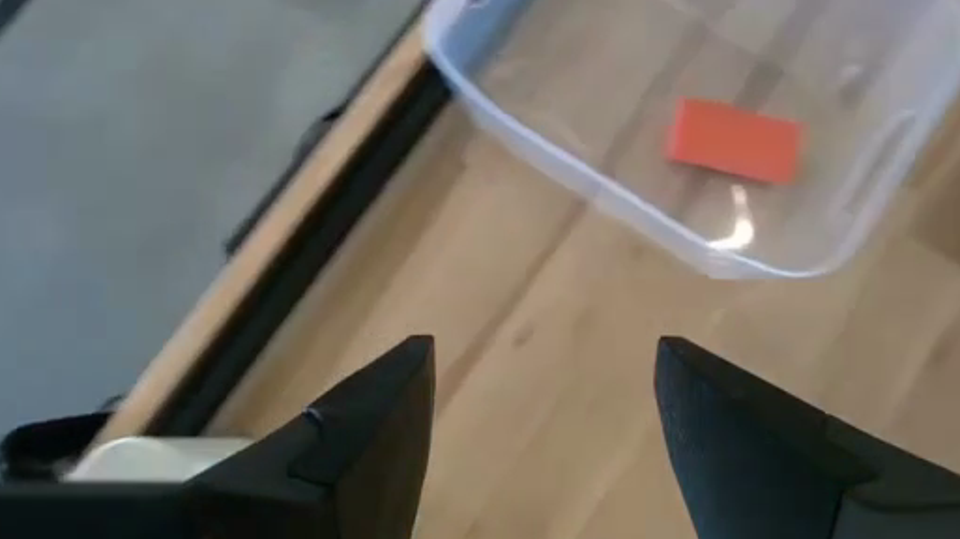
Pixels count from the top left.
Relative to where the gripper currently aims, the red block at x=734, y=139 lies 107 mm to the right and 10 mm up.
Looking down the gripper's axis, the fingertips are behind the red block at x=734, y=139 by 211 mm.
